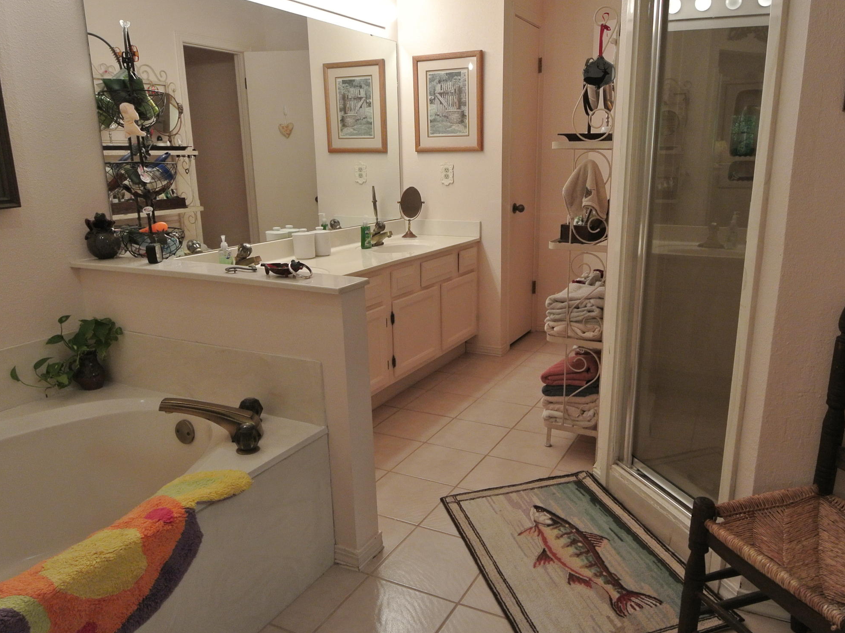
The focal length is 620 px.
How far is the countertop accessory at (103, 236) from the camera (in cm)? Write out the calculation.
Edge pixels: (101, 212), (101, 259)
True size: about 17.1 cm
Size in pixels = 259 - 212 = 47 px
Distance = focal length * true size / size in pixels = 620 * 17.1 / 47 = 225.6 cm
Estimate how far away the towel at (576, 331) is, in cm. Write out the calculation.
Edge pixels: (544, 328), (602, 332)
True size: about 25.7 cm
Size in pixels = sqrt((602 - 544)^2 + (332 - 328)^2) = 58 px
Distance = focal length * true size / size in pixels = 620 * 25.7 / 58 = 274.7 cm
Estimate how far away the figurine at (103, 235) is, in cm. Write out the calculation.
Edge pixels: (101, 212), (101, 259)
True size: about 17.1 cm
Size in pixels = 259 - 212 = 47 px
Distance = focal length * true size / size in pixels = 620 * 17.1 / 47 = 225.6 cm
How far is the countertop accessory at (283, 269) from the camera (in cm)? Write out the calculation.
Edge pixels: (263, 268), (310, 267)
True size: about 14.3 cm
Size in pixels = sqrt((310 - 263)^2 + (268 - 267)^2) = 47 px
Distance = focal length * true size / size in pixels = 620 * 14.3 / 47 = 188.6 cm
